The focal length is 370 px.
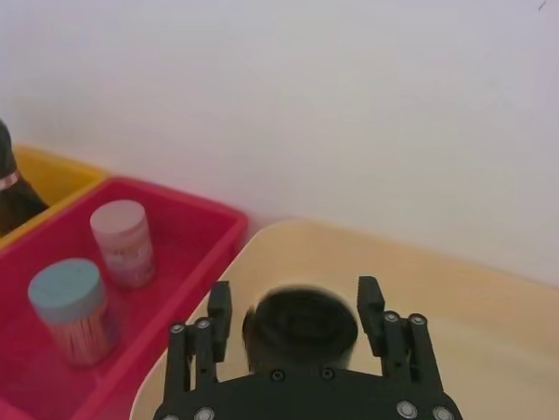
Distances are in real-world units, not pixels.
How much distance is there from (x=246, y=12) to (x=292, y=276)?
24.7 centimetres

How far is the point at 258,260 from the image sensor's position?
1.127ft

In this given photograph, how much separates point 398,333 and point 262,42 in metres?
0.236

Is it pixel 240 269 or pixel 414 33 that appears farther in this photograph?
pixel 240 269

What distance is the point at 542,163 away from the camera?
0.843 ft

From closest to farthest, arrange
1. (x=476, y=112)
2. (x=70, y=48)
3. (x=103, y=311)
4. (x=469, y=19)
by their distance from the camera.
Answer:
1. (x=469, y=19)
2. (x=476, y=112)
3. (x=103, y=311)
4. (x=70, y=48)

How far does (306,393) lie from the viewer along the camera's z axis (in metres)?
0.107

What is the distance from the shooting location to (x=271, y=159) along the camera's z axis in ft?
1.121

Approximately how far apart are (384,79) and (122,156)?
29.9 centimetres

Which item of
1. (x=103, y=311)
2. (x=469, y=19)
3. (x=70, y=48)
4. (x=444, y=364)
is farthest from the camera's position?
(x=70, y=48)

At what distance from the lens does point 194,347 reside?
5.52 inches

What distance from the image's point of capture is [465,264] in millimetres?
315

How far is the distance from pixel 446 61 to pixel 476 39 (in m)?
0.021

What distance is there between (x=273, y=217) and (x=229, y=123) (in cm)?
10.6

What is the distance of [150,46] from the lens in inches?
12.77

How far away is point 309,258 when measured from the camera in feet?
1.223

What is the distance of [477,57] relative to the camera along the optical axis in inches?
9.30

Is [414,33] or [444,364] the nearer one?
[414,33]

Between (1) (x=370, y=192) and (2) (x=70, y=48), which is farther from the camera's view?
(2) (x=70, y=48)

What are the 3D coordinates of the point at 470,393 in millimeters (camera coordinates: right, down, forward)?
(161, 155, 302)

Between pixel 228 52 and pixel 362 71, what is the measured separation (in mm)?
111

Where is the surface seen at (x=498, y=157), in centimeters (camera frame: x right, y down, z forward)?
(16.1, -3.9, 26.6)

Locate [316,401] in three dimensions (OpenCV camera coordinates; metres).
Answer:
(0.011, 0.055, 0.104)
